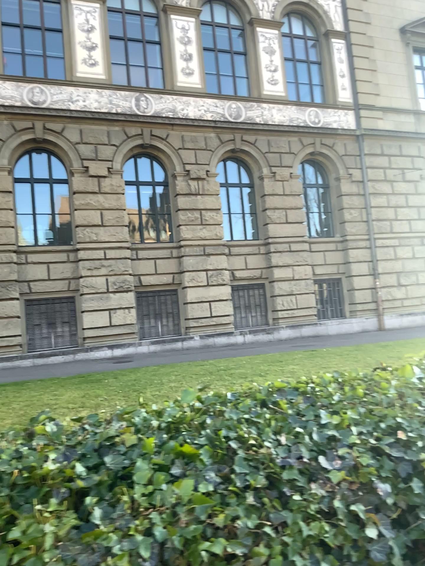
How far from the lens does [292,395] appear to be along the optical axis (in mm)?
1765

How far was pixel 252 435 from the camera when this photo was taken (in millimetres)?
1455

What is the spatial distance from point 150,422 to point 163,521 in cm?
47

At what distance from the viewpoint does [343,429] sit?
59.8 inches

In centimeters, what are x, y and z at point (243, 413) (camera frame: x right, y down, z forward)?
(11, 46, 159)

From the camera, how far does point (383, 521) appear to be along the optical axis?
4.14 ft

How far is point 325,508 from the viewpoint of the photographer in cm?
125

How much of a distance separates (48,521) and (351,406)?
1057 millimetres

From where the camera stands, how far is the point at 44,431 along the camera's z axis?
4.94 ft

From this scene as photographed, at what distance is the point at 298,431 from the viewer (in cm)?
150

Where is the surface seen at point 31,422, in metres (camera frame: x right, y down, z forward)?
(-0.62, 0.50, 1.62)

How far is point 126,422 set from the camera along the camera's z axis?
164 cm

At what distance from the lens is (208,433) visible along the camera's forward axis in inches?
58.0

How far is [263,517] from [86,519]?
0.44m

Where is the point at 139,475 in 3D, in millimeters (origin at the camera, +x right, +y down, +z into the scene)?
(-197, 544, 1283)
